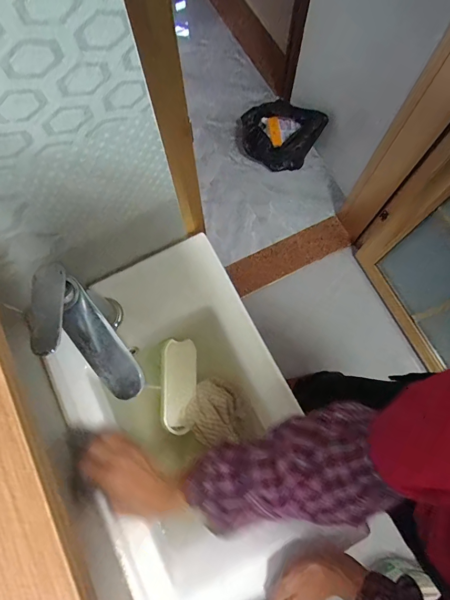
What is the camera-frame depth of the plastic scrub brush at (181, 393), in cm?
55.6
